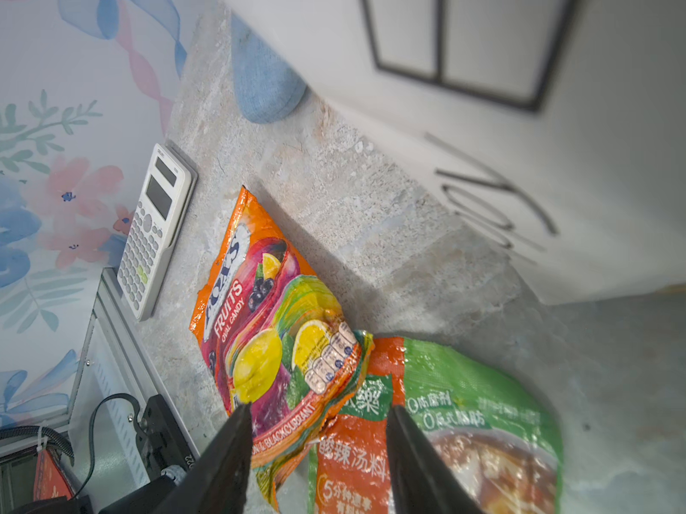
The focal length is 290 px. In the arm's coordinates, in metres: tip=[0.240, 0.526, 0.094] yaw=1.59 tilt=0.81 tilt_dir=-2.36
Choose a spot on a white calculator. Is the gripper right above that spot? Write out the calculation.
White calculator: pixel (171, 179)
Spot straight below the gripper: (325, 421)
Offset right in the picture ~ -0.225 m
Offset up in the picture ~ 0.137 m
Picture right, in the arm's axes = (cos(yaw), sin(yaw)) = (cos(1.59), sin(1.59)) = (-0.019, 1.000)
Picture up, in the arm's axes = (-sin(yaw), cos(yaw)) = (-1.000, -0.019)
Move = offset right * picture right + offset up * picture up = -0.225 * (-0.019, 1.000) + 0.137 * (-1.000, -0.019) = (-0.133, -0.228) m
Target = tip + move = (0.240, 0.526) + (-0.133, -0.228) = (0.107, 0.298) m
Distance to move = sqrt((-0.133)**2 + (-0.228)**2) = 0.264 m
Lined up (within 0.02 m)? 0.264 >= 0.02, so no
